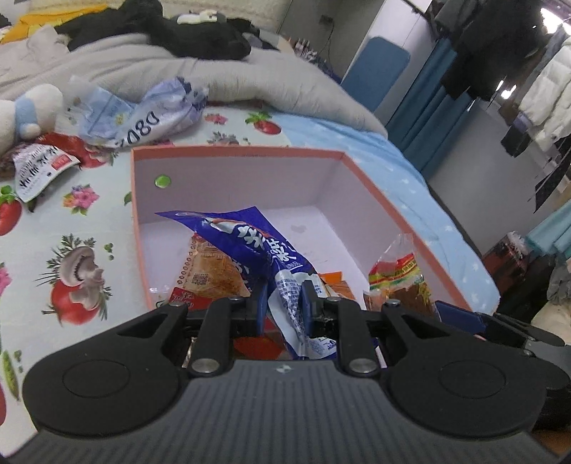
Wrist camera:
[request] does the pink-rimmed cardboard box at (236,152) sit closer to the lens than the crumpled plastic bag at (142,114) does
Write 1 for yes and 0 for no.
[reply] 1
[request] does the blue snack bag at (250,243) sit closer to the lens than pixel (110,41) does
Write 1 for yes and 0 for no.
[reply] 1
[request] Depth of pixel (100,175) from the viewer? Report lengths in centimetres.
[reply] Roughly 33.5 cm from the viewpoint.
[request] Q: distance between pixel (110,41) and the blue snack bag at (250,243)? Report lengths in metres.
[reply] approx 0.732 m
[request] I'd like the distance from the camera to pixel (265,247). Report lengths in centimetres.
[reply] Roughly 14.3 cm from the viewpoint.
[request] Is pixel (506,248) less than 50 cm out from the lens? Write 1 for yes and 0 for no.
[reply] 0
